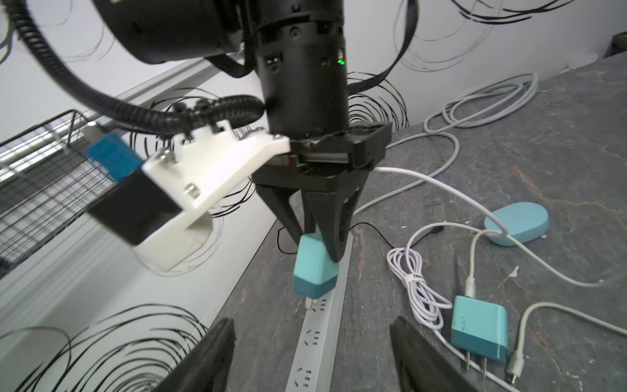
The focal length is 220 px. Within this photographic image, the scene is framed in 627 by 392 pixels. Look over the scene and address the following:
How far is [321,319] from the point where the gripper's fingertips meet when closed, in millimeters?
233

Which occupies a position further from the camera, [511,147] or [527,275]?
[511,147]

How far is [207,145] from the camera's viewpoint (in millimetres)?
112

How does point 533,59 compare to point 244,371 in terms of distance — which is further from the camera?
point 533,59

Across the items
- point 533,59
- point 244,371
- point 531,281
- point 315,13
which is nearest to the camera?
point 315,13

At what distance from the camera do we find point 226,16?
12.6cm

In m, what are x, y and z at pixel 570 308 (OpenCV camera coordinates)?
(0.240, 0.095, 0.203)

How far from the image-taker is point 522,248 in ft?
0.824

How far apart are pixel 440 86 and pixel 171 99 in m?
0.665

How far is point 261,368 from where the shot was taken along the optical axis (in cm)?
34.0

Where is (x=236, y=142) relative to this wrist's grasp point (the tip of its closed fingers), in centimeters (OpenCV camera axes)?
(-3.9, -7.7, 1.8)

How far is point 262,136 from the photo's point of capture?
11.3 cm

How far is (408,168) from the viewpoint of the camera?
475 mm

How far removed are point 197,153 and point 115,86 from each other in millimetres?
513

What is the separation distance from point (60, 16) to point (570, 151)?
2.801 ft

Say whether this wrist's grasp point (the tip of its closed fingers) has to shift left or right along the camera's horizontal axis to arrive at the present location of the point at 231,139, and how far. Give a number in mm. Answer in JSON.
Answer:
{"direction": "left", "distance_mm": 42}

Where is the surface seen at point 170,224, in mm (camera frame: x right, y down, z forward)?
(-67, 12, 105)

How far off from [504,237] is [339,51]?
0.902ft

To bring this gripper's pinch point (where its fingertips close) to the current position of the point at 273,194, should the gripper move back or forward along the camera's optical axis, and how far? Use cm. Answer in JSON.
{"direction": "forward", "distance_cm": 6.4}

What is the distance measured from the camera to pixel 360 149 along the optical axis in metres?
0.120

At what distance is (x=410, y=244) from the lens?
0.343m

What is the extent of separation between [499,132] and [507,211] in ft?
0.682

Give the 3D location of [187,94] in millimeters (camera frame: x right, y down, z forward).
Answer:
(-314, -245, 553)

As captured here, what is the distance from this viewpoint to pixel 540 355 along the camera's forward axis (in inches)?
7.63

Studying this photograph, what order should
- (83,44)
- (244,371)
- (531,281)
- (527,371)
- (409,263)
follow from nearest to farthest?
(527,371) < (531,281) < (409,263) < (244,371) < (83,44)

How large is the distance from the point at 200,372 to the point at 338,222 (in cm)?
10.7
